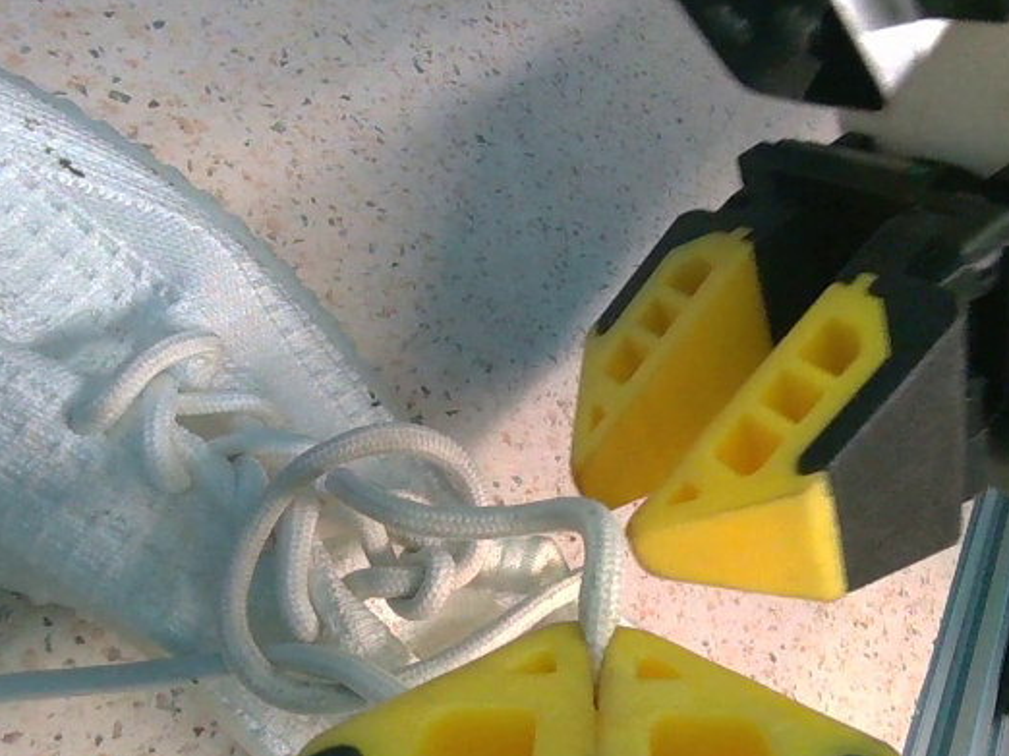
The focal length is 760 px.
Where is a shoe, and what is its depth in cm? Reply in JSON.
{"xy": [192, 470], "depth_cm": 13.1}
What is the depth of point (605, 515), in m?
0.096
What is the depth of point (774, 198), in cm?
16.9
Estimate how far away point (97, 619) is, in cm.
13.4
